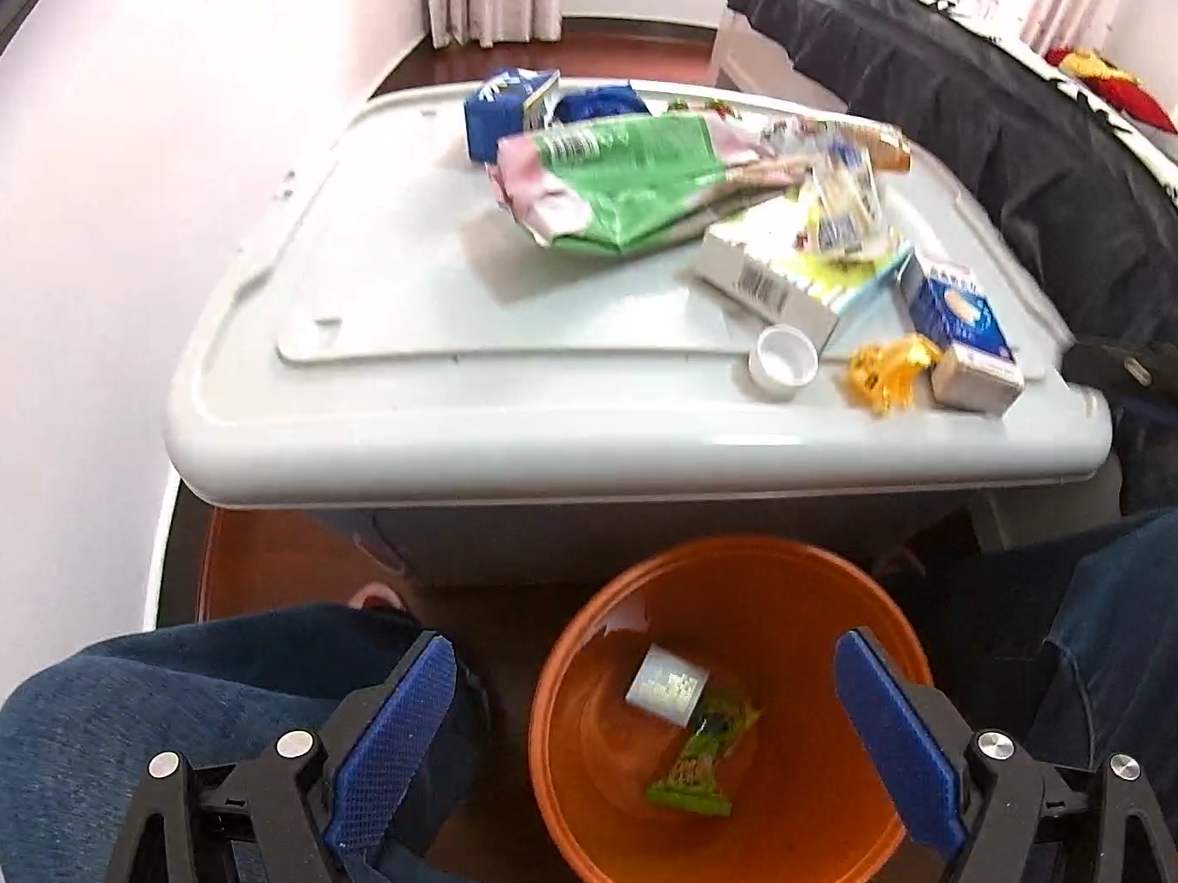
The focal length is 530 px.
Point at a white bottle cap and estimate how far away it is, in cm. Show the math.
Location: (783, 363)
Edges: (758, 337), (806, 385)
Apparent size = √((806 - 758)² + (385 - 337)²) = 68 px
Physical size ≈ 3.3 cm
Depth = focal length · physical size / apparent size = 530 · 3.3 / 68 = 25.7 cm
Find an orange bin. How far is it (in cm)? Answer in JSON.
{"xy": [760, 613], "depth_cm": 39.4}
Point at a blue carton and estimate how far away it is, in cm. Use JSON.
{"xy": [508, 105], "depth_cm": 27.7}
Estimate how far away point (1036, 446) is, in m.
0.26
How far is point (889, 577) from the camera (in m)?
0.58
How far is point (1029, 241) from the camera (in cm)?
35.9
